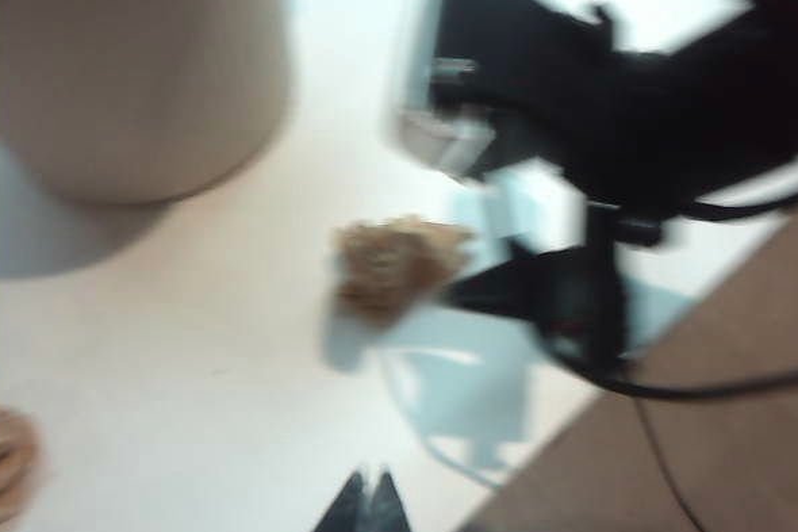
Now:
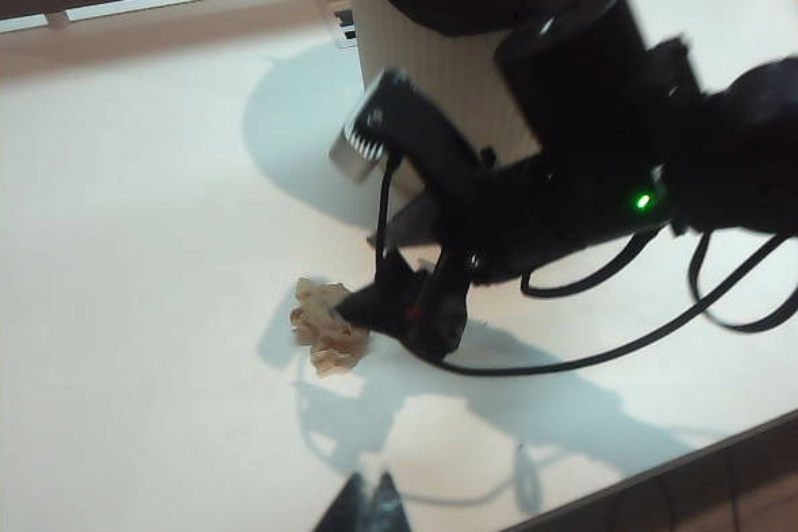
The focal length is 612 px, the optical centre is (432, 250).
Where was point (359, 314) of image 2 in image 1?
moved
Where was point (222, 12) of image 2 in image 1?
out of view
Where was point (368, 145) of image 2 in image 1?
moved
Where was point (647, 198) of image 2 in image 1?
moved
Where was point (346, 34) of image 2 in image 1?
out of view
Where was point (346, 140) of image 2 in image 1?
moved
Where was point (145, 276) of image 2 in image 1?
out of view
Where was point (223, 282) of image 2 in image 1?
out of view
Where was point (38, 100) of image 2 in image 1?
out of view
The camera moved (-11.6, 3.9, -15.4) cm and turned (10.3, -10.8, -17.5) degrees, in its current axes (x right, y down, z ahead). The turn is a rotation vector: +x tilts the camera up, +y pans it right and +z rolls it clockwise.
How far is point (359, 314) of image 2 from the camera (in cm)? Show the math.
Same point in image 1: it moved, so can't triangulate
Depth ≈ 35.5 cm
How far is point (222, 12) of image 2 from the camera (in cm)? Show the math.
Same point in image 1: out of view, so can't triangulate
Depth ≈ 76.1 cm
